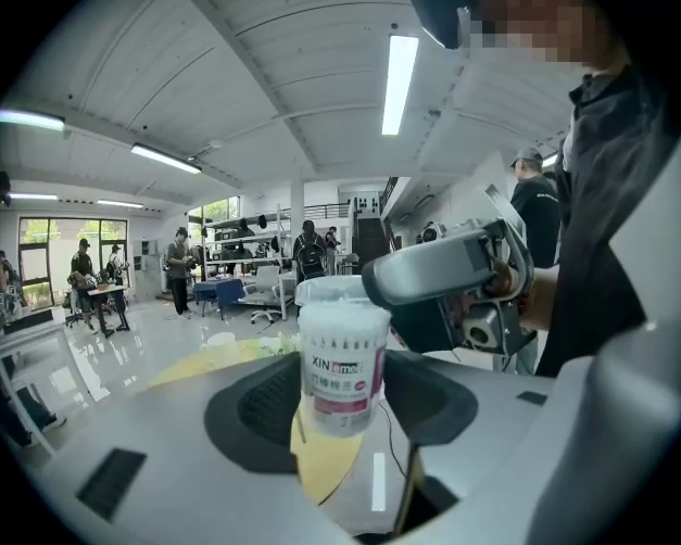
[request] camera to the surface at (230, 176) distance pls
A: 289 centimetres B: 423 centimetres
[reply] A
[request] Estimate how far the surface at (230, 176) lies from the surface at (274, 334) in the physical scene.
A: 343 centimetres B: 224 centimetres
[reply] A
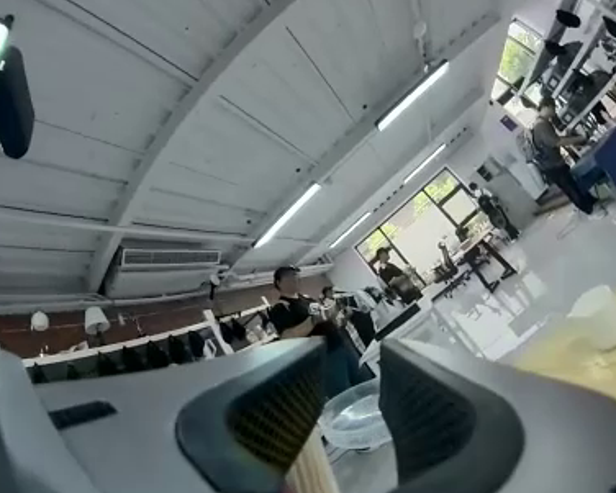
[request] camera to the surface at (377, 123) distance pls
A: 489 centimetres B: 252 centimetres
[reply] B
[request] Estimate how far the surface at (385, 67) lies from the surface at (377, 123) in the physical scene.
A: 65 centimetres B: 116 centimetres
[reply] A
